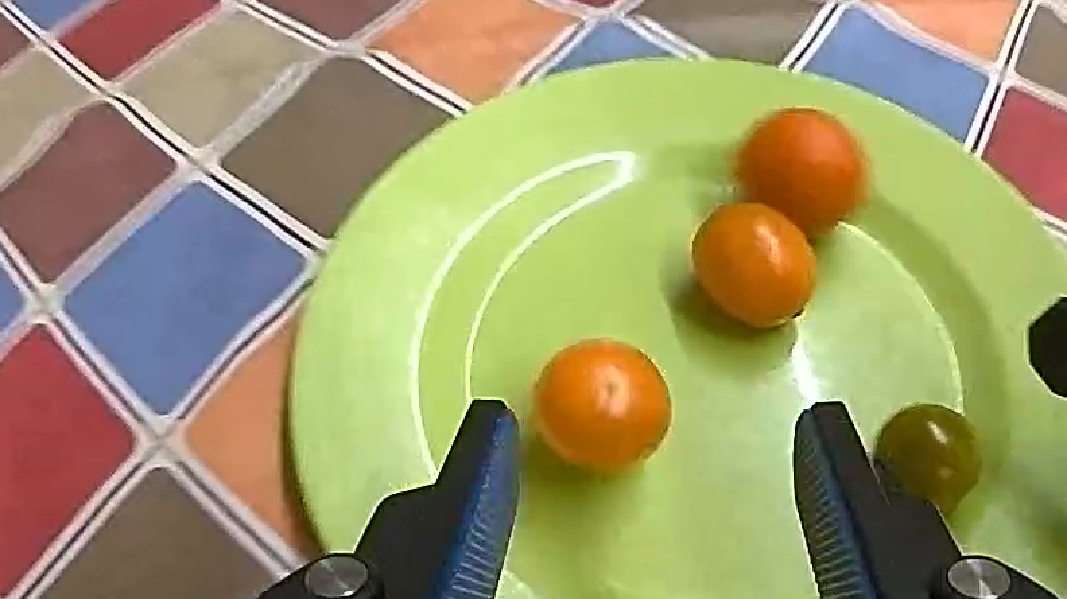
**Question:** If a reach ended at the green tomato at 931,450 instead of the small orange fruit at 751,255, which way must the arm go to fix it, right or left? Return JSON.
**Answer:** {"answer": "left"}

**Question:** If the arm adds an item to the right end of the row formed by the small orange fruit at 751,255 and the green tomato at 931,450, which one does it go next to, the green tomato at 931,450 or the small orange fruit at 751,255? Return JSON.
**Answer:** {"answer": "the green tomato"}

